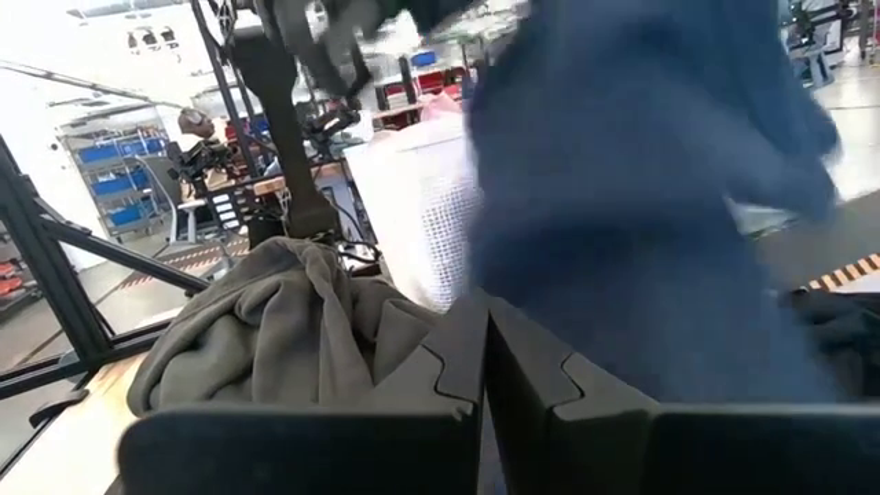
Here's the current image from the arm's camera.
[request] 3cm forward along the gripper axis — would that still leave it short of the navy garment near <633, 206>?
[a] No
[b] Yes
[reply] [b] Yes
